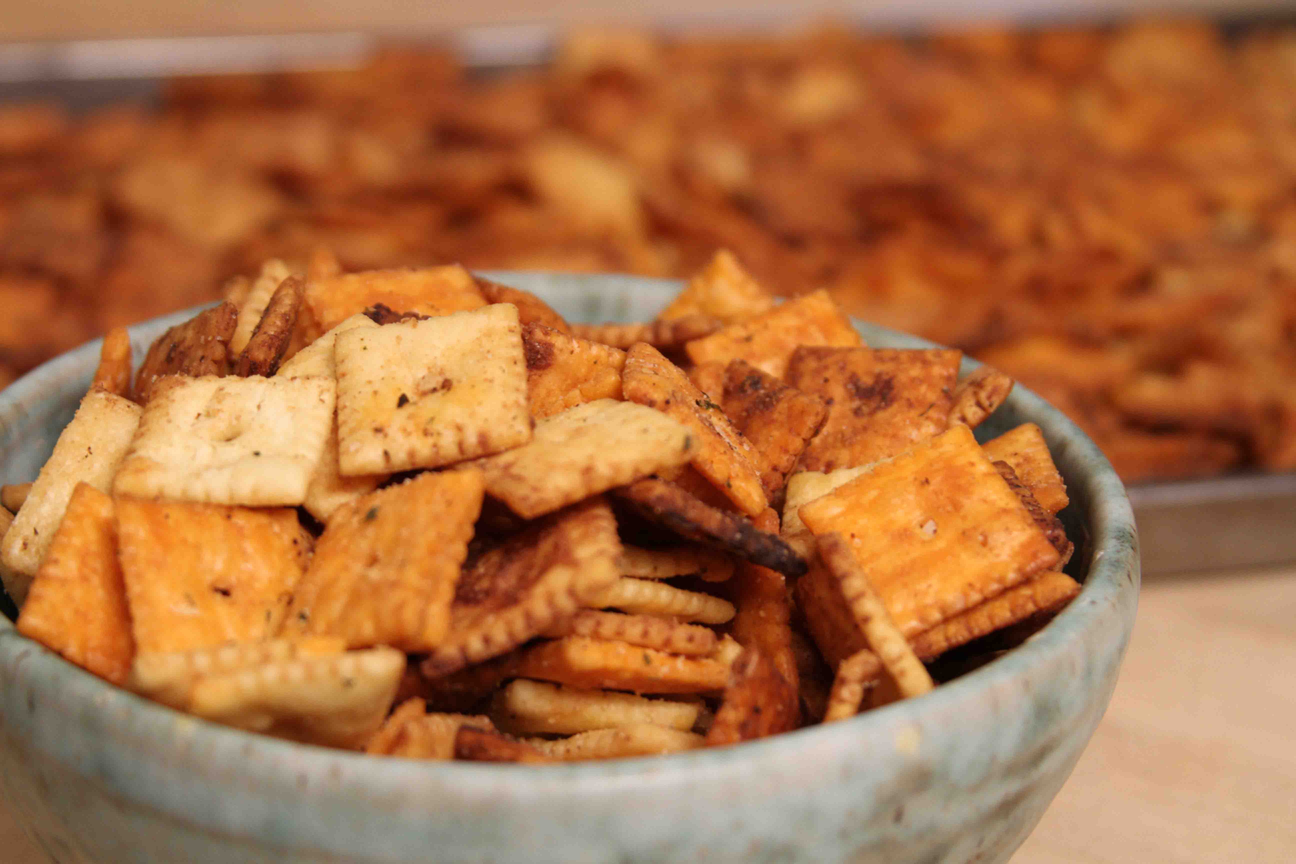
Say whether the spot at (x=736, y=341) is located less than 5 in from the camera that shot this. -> no
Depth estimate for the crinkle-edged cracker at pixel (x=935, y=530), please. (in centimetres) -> 23.8 cm
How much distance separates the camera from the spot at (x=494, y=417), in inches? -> 9.0 in
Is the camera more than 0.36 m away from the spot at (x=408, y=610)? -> no
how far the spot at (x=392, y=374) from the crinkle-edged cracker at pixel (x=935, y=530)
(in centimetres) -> 7.0 cm
